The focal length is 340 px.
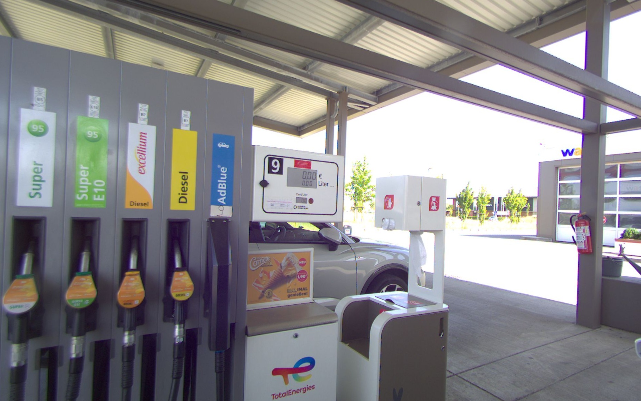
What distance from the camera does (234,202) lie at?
1.44 meters

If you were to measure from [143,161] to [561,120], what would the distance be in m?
4.49

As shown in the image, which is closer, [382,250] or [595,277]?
[382,250]

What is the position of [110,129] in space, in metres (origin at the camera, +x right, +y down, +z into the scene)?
(-0.75, -0.24, 1.22)

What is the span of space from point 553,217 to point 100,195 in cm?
1972

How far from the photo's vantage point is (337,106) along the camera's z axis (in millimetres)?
1802

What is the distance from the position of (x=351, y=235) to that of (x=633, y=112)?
3.25m

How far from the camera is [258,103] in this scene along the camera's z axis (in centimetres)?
165

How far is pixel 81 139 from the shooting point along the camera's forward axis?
1328 millimetres

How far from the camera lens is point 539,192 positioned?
17.1 metres

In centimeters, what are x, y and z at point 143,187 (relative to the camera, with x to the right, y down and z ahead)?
(-74, -5, 142)

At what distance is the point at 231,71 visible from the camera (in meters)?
1.57

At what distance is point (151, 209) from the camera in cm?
144

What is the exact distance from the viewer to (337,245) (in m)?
3.62

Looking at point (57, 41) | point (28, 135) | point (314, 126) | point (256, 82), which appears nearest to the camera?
point (28, 135)

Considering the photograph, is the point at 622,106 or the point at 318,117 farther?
the point at 622,106

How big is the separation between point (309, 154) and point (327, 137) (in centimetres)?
908

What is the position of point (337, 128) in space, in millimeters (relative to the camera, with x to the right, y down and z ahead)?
(475, -2011, 9932)

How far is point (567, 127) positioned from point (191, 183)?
15.7 feet

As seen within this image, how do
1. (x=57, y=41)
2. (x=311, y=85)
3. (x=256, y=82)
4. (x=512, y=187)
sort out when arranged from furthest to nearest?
(x=512, y=187), (x=311, y=85), (x=256, y=82), (x=57, y=41)

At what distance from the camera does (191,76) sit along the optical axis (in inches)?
53.6

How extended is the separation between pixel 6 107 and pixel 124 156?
0.36 m

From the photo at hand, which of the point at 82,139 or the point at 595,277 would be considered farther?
the point at 595,277
